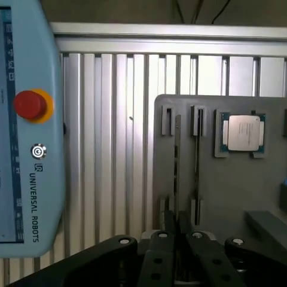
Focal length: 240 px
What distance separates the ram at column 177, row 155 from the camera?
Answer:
28.8 centimetres
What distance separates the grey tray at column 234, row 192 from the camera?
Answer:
28.8 centimetres
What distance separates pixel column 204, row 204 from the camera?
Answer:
29.0 centimetres
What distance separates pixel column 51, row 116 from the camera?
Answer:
26.1 centimetres
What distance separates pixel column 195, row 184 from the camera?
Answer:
28.7 centimetres
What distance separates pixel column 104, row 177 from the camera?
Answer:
30.4 centimetres
